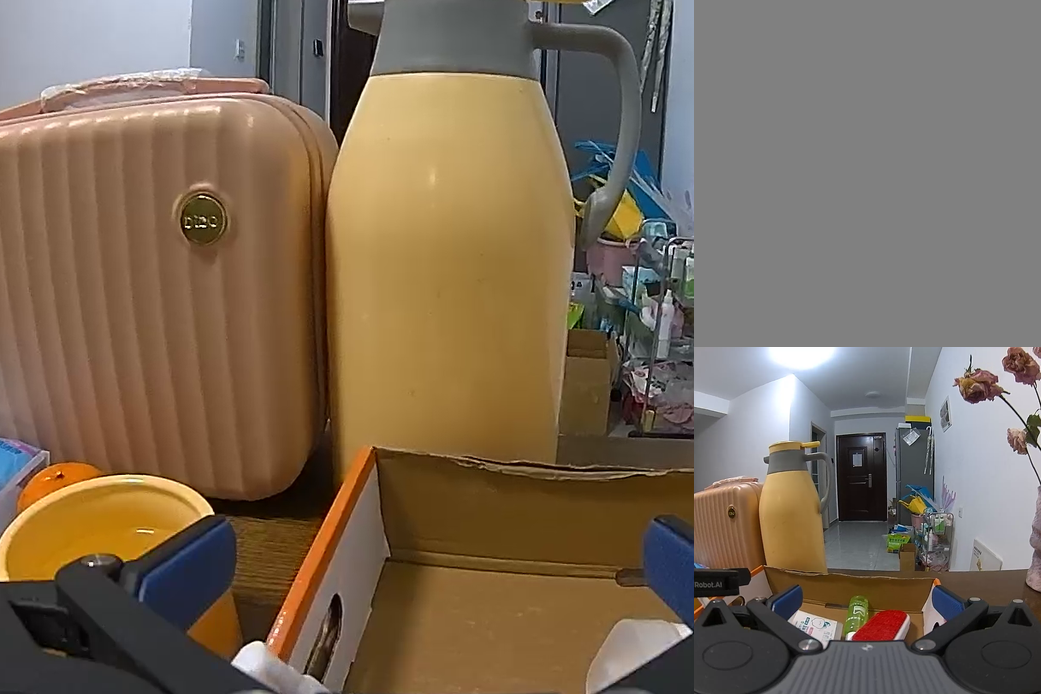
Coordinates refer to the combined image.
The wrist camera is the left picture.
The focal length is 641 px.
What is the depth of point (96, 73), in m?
2.196
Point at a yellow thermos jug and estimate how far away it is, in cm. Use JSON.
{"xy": [454, 222], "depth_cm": 29.8}
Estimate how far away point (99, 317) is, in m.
0.312
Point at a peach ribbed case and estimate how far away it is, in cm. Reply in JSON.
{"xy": [103, 298], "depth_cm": 30.8}
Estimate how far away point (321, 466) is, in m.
0.413
